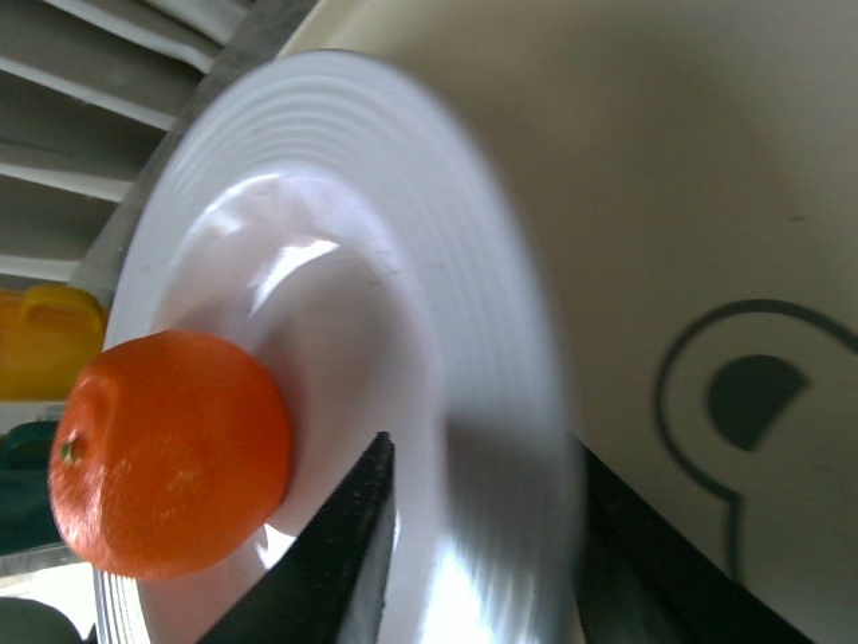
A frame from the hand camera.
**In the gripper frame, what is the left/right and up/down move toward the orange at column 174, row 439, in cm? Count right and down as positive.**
(-7.5, 2.6)

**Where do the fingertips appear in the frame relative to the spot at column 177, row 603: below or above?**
Above.

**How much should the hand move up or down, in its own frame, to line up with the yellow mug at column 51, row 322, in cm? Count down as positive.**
8.6

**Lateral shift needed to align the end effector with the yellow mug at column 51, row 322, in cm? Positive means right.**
-23.5

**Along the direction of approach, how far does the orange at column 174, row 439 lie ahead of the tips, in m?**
0.031

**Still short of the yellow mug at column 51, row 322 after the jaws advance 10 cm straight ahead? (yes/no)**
Yes.

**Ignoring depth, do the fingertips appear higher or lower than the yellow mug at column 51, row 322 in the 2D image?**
Lower.

